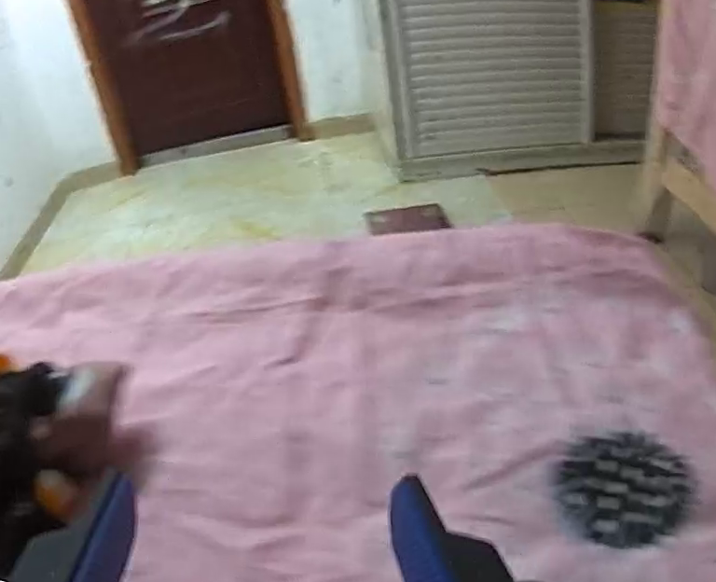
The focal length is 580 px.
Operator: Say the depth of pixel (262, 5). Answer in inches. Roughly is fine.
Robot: 89 in
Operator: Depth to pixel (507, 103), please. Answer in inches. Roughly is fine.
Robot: 77 in
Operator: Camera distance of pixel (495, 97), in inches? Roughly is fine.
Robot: 77 in
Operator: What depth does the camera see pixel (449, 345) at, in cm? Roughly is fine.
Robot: 24 cm
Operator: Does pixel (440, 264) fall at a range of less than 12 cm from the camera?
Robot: No
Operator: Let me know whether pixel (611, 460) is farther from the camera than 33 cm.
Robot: No
